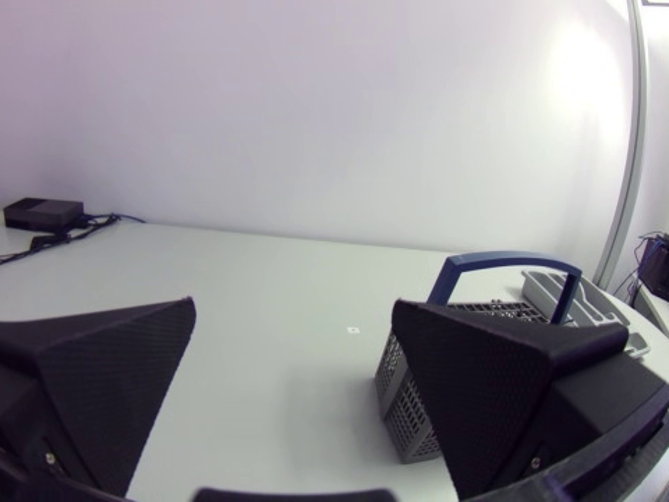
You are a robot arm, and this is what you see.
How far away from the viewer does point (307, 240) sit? Depth: 818 mm.
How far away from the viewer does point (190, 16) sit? Depth: 548 mm.
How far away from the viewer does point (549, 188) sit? Depth: 913 mm.
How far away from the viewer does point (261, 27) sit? Depth: 596 mm.
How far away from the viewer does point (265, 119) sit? Depth: 695 mm.
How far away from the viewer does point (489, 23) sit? Depth: 655 mm.
